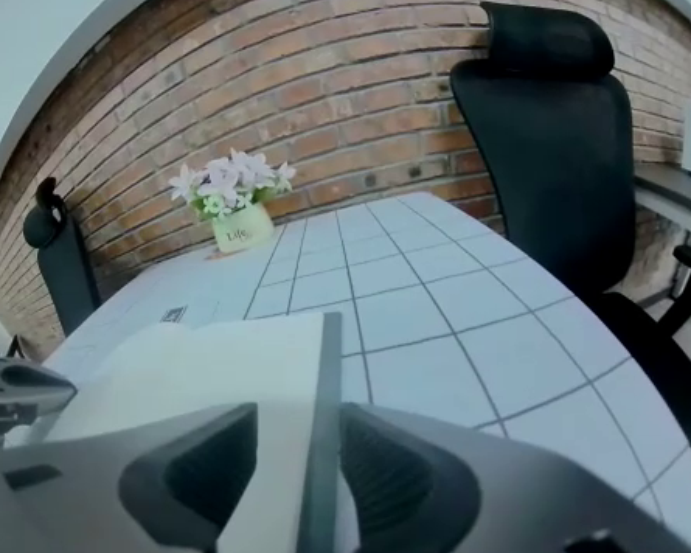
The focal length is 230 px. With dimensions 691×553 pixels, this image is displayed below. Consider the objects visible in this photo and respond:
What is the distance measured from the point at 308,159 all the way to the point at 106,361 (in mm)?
557

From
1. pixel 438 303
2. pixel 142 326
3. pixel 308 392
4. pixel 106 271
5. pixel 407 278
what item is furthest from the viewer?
pixel 106 271

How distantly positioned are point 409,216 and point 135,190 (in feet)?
2.402

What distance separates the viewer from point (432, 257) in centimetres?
26.5

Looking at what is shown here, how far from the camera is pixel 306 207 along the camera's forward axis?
57.7 centimetres

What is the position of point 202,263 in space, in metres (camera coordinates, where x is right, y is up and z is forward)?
(-0.305, 0.032, 0.441)

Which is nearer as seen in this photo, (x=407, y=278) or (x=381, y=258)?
(x=407, y=278)

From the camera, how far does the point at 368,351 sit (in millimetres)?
168

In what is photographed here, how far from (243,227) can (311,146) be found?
25.7cm

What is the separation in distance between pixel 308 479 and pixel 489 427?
0.100m

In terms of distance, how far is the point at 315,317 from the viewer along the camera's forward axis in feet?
0.699

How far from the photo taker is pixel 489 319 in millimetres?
170

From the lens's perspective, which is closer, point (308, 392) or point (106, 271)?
point (308, 392)

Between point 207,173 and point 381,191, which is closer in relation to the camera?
point 207,173

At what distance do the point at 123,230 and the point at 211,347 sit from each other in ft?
2.347

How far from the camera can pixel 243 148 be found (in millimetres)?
490

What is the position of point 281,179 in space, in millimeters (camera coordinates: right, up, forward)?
(-129, 209, 465)

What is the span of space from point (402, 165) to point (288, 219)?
31.5 cm

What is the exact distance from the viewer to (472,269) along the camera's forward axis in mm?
229

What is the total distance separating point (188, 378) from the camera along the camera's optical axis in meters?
0.166

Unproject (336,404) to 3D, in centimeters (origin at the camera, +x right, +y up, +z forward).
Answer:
(-0.3, -8.0, 13.5)

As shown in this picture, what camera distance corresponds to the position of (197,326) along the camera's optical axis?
0.775ft

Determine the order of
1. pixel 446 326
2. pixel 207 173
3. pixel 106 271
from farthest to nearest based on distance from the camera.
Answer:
pixel 106 271, pixel 207 173, pixel 446 326
